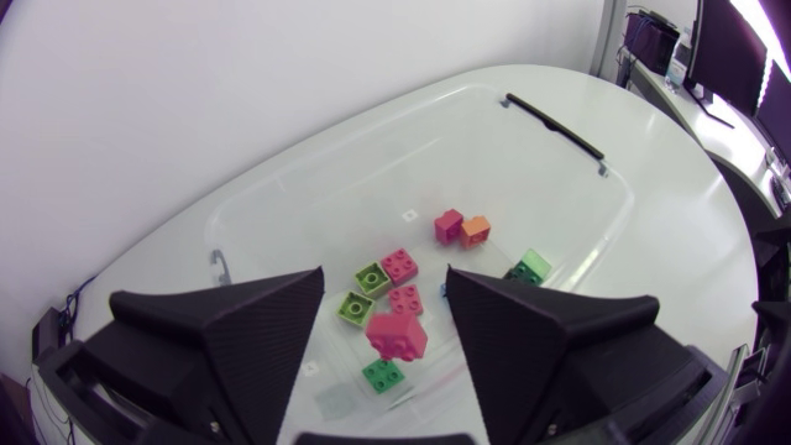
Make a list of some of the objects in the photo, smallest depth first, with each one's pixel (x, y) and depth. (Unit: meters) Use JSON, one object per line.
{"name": "lime green toy block", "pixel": [532, 268], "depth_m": 0.238}
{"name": "lime green toy block", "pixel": [382, 375], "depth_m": 0.238}
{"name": "clear plastic bin", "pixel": [375, 190], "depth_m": 0.257}
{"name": "pink toy block", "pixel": [402, 299], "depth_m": 0.284}
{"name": "lime green toy block", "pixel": [355, 308], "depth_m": 0.293}
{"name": "pink toy block", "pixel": [398, 266], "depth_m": 0.308}
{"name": "lime green toy block", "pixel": [372, 279], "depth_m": 0.308}
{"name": "orange toy block", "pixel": [475, 231], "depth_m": 0.310}
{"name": "pink toy block", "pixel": [448, 226], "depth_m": 0.321}

